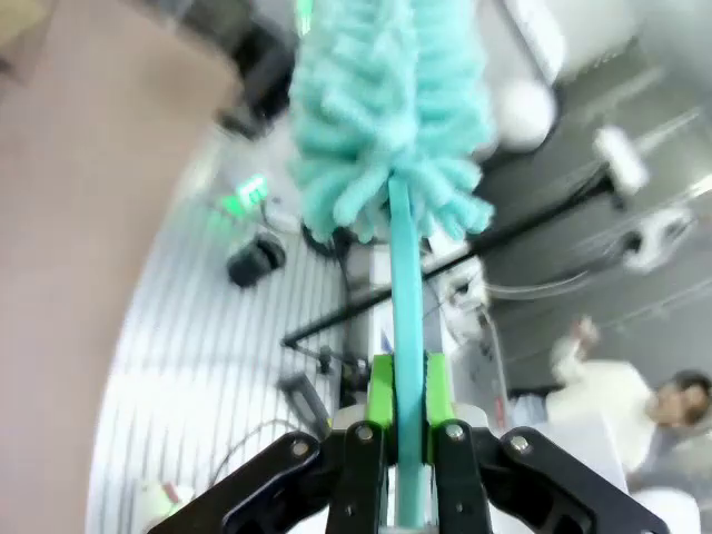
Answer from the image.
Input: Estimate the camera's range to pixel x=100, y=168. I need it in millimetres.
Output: 518 millimetres
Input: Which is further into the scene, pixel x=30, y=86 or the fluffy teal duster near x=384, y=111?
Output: Pixel x=30, y=86
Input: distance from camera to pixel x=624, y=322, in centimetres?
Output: 208.2 centimetres
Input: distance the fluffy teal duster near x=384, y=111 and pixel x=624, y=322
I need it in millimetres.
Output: 2573 millimetres
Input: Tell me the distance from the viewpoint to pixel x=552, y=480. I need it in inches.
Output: 3.0 inches
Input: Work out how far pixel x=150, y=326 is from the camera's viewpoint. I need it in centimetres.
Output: 63.1 centimetres
